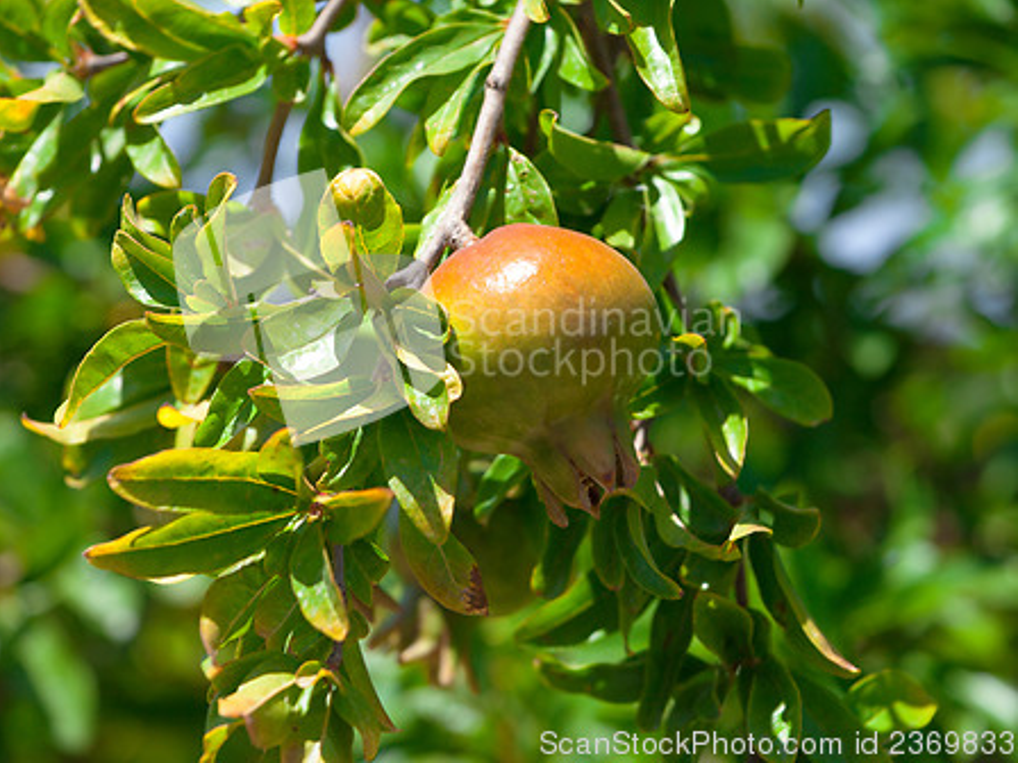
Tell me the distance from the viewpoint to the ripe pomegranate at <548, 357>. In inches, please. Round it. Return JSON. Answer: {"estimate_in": 22}
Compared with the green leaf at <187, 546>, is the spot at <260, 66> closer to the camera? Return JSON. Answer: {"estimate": false}
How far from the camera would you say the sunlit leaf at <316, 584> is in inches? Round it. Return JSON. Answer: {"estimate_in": 22}
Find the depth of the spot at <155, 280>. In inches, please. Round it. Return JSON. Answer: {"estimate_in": 24}
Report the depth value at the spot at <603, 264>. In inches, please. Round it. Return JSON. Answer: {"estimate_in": 23}
